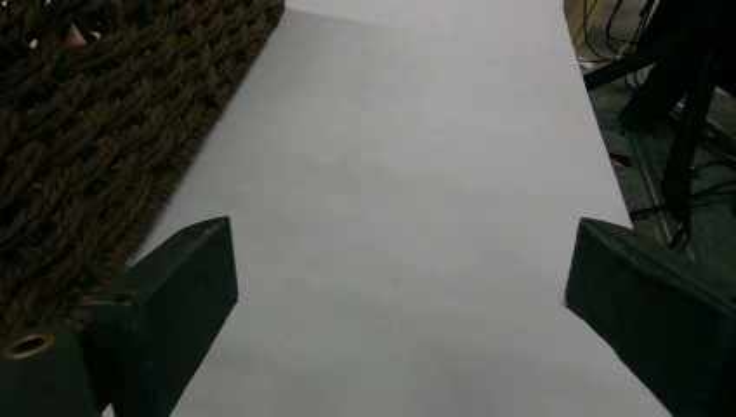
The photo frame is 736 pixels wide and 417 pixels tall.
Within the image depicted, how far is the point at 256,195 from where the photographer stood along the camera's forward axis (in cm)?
15.6

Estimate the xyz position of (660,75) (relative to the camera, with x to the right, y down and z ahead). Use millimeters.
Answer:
(814, -371, 1034)

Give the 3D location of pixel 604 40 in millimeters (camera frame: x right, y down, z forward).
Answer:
(856, -605, 1340)

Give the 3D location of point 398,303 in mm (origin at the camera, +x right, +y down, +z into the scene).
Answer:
(11, 33, 132)

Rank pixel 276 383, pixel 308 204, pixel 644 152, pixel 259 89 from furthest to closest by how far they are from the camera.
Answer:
pixel 644 152 > pixel 259 89 > pixel 308 204 > pixel 276 383

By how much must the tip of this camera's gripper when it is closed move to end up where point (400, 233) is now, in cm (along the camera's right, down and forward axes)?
(0.4, 0.1, 3.8)

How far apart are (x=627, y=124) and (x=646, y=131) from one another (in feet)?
0.190

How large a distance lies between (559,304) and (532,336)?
18 millimetres

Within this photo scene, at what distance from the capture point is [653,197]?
99.2cm

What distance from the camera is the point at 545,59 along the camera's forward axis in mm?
240

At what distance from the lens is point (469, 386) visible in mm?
117

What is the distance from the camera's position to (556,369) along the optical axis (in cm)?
12.2

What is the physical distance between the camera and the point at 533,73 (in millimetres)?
229

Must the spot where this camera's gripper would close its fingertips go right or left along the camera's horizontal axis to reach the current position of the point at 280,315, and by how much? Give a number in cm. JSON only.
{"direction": "left", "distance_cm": 3.8}

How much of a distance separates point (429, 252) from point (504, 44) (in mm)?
176

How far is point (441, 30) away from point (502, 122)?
0.316 feet

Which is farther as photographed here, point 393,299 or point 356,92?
point 356,92

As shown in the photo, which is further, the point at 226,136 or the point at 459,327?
the point at 226,136

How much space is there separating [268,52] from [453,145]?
124 mm

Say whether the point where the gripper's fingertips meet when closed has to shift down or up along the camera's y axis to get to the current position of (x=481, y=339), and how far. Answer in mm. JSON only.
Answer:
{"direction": "down", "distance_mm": 35}

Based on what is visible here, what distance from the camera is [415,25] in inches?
10.08

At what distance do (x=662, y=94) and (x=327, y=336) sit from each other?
4.286ft

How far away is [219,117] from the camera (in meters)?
0.183

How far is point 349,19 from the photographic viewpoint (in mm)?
254

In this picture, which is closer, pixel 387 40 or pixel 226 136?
pixel 226 136

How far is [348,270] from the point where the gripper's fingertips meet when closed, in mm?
34

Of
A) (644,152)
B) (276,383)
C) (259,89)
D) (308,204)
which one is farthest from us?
(644,152)
